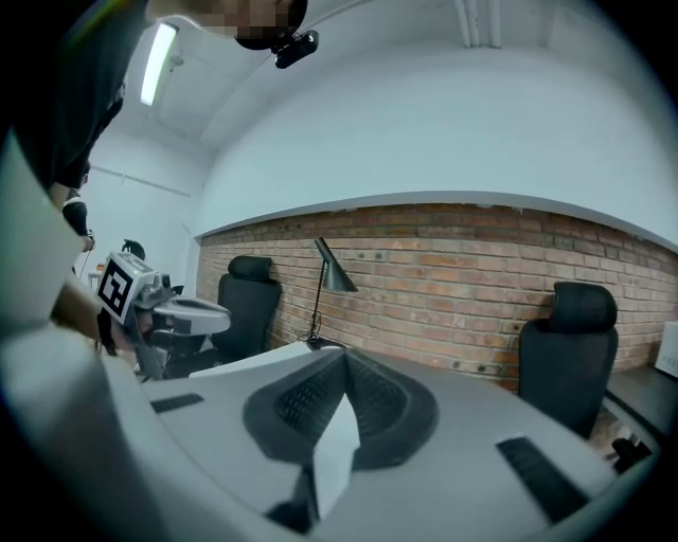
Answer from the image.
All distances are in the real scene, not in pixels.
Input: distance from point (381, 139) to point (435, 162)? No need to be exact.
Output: Approx. 28 cm
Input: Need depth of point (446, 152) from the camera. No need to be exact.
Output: Approx. 47 cm
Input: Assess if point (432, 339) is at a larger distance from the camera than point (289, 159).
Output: No
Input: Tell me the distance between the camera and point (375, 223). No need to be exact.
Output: Approx. 74 cm
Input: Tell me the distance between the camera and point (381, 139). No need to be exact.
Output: Approx. 61 cm
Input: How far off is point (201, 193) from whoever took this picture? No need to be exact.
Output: Approx. 225 cm
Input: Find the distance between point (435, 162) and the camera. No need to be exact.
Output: Approx. 49 cm
